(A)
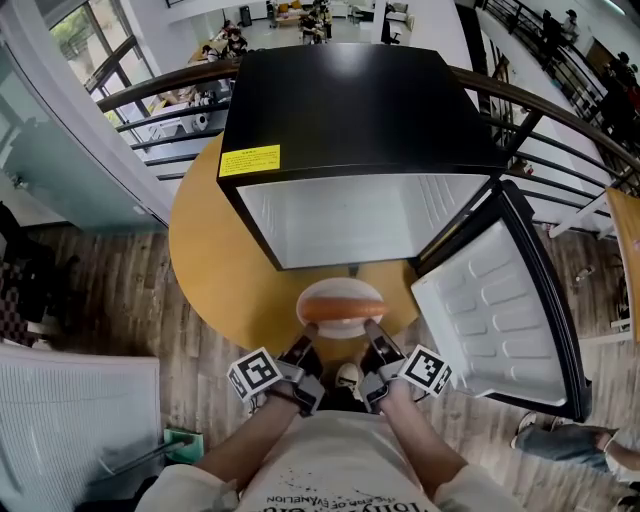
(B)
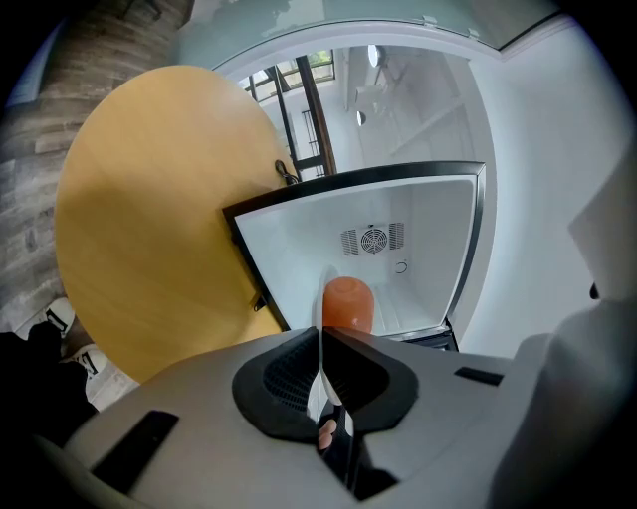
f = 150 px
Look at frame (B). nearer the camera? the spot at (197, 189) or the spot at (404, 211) the spot at (197, 189)
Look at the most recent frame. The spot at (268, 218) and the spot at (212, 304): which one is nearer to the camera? the spot at (212, 304)
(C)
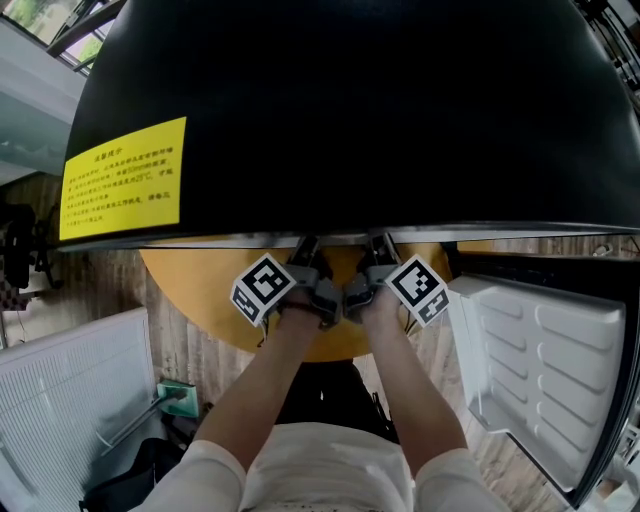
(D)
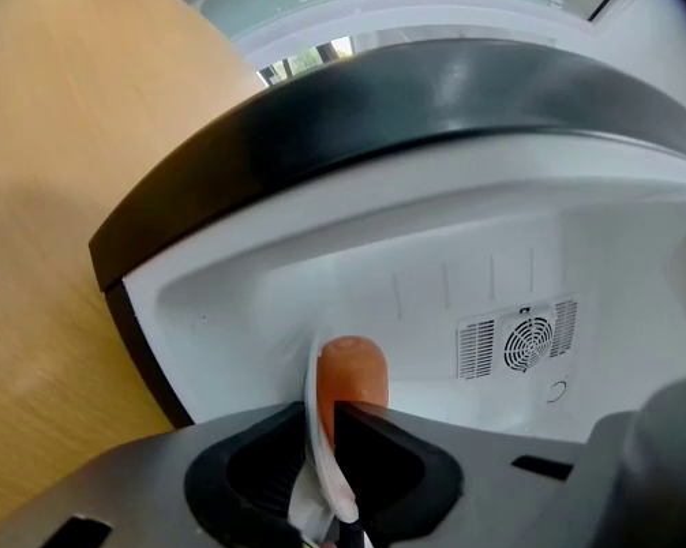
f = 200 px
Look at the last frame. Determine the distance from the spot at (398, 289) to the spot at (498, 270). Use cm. 12.2 centimetres
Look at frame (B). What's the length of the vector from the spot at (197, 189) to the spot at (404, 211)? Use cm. 49.4 centimetres
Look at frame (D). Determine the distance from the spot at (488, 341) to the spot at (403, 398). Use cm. 14.3 centimetres
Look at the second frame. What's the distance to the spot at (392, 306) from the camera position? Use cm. 41.5 centimetres
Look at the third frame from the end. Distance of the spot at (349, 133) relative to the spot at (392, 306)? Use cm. 422.3 centimetres
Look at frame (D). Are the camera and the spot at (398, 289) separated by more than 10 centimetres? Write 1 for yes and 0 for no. 1
